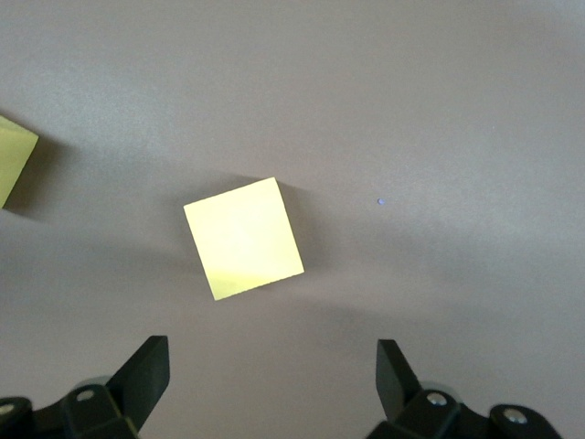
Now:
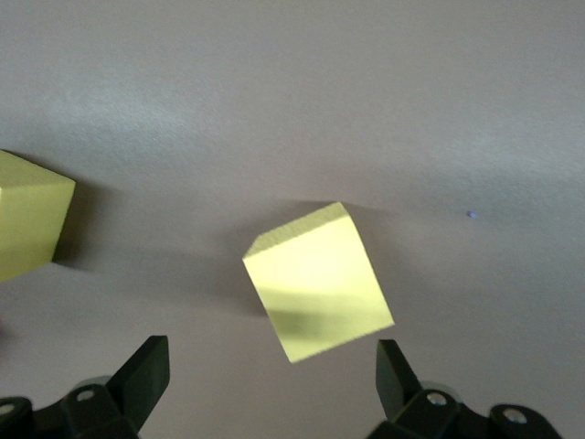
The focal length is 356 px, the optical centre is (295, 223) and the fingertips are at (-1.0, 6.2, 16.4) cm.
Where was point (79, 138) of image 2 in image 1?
[47, 98]
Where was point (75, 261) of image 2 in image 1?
[27, 210]
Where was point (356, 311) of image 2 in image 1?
[274, 261]
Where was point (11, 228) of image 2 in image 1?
out of view
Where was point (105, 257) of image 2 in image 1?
[57, 209]
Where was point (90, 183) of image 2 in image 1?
[52, 139]
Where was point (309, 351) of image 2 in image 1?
[232, 291]
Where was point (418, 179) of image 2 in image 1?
[338, 168]
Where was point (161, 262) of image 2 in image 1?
[110, 218]
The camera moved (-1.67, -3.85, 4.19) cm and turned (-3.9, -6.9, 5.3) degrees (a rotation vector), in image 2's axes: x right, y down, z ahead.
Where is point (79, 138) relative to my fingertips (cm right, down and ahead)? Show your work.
Same point in image 1: (47, 98)
Lens distortion: small
Corrected for the turn = (47, 98) rotated by (3.9, 6.9, -5.3) degrees = (90, 101)
Disparity in y = 101 − 138 = -37 px
Pixels from centre = 101 − 223 = -122 px
Depth = (focal length × move down − pixels from centre × move ahead) / disparity = (356 × (-3.85) − (-122) × 4.19) / (-37) = (-1370.6 − (-511.18)) / (-37) = -859.42 / (-37) = 23.2 cm
Right of the camera = (x − centre x) × depth / focal length = (79 − 295) × 23.2 / 356 = -14.1 cm
Down from the camera = (y − centre y) × depth / focal length = (138 − 223) × 23.2 / 356 = -5.5 cm
Offset = (right, down, depth) − fingertips = (-14.1, -5.5, 23.2) − (-1.0, 6.2, 16.4) = (-13.1, -11.7, 6.8) cm
Between the fingers? no
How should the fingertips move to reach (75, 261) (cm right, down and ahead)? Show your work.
Same point in image 1: (27, 210)
Lens distortion: small
Corrected for the turn = (27, 210) rotated by (3.9, 6.9, -5.3) degrees = (87, 209)
Disparity in y = 209 − 261 = -52 px
Pixels from centre = 209 − 223 = -14 px
Depth = (focal length × move down − pixels from centre × move ahead) / disparity = (356 × (-3.85) − (-14) × 4.19) / (-52) = (-1370.6 − (-58.66)) / (-52) = -1311.94 / (-52) = 25.2 cm
Right of the camera ≈ -15.8 cm
Down from the camera ≈ 2.7 cm
Offset = (right, down, depth) − fingertips = (-15.8, 2.7, 25.2) − (-1.0, 6.2, 16.4) = (-14.8, -3.5, 8.8) cm
Between the fingers? no
